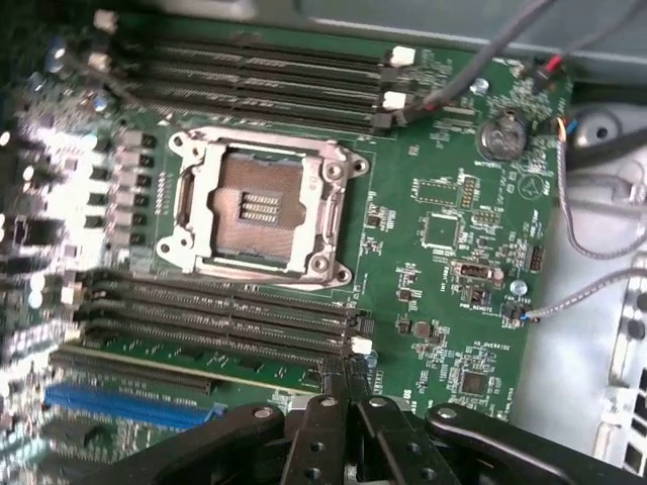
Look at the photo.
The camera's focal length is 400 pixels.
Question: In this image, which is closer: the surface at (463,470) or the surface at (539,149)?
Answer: The surface at (463,470)

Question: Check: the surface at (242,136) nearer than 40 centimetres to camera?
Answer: Yes

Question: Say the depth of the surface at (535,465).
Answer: 8.0 centimetres

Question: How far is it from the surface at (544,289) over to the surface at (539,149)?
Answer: 7.5 centimetres

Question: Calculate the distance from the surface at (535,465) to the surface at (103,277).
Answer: 20.8 centimetres

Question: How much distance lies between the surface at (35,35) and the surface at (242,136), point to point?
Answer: 12.7 centimetres

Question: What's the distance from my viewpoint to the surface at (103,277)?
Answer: 21.1 centimetres

